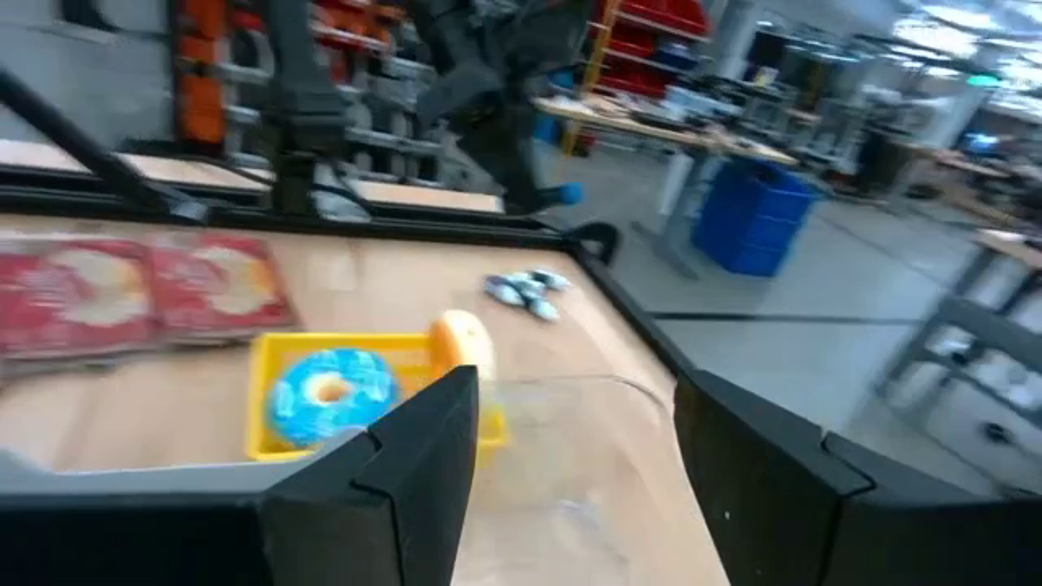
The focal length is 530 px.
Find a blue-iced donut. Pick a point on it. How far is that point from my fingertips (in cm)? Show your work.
Where the fingertips would meet: pixel (574, 384), depth ≈ 10.9 cm
Blue-iced donut: pixel (337, 389), depth ≈ 33.7 cm
Forward = object depth - fingertip depth = 33.7 - 10.9 = 22.8 cm
Right of the fingertips ≈ -13.0 cm
Down from the fingertips ≈ 4.2 cm
Total distance = sqrt(forward^2 + right^2 + down^2) = sqrt(22.8^2 + (-13.0)^2 + 4.2^2) = 26.6 cm
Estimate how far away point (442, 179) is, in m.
2.376
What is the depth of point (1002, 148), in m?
4.689
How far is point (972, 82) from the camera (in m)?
4.674
